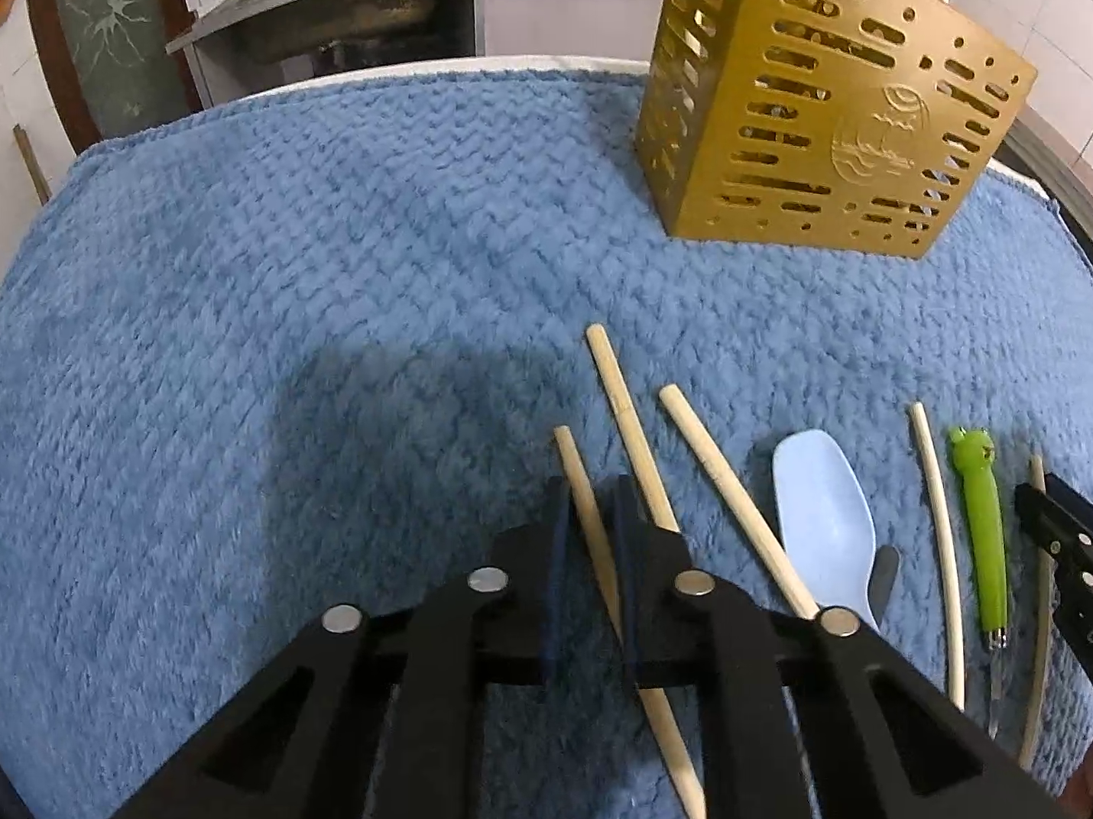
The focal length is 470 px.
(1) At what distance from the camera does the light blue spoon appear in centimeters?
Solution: 11.9 centimetres
